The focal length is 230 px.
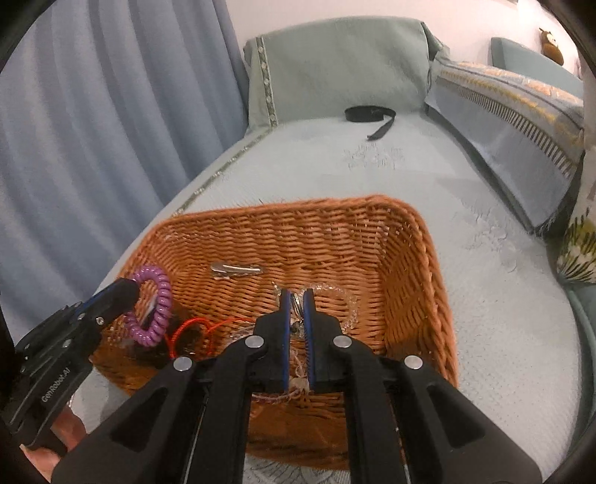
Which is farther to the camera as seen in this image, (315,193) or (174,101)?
(174,101)

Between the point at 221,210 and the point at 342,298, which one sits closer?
the point at 342,298

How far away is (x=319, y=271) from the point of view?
212 mm

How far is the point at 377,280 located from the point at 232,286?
0.455 feet

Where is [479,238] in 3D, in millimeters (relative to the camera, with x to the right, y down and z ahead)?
(220, -4, 212)

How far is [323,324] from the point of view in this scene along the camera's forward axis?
91 mm

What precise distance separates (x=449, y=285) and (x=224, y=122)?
36.87 inches

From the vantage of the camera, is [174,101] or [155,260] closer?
[155,260]

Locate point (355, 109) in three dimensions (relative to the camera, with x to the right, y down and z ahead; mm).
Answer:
(218, -489, 726)

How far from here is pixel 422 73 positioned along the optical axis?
60.1 centimetres

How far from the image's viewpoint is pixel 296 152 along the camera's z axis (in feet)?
1.71

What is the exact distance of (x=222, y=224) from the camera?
230mm

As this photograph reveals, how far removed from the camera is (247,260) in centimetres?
23.6

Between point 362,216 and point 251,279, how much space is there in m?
0.12

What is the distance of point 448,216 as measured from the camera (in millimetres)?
250

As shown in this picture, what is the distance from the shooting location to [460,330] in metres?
0.15

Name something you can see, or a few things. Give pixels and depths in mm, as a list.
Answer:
- woven wicker basket [409, 260]: 150 mm

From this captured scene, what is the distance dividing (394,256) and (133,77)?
0.73 meters
